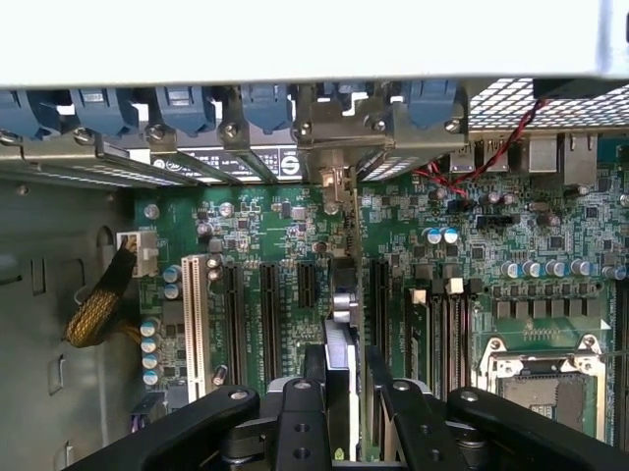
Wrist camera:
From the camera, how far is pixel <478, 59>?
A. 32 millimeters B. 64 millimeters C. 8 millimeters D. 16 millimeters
B
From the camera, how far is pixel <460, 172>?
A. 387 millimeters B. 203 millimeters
B
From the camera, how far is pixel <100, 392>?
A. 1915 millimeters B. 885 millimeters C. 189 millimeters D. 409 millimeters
C
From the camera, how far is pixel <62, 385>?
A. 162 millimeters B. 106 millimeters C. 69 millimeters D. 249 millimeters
A
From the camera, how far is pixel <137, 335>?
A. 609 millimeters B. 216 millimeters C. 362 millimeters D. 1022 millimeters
B
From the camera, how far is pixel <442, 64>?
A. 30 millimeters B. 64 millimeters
B
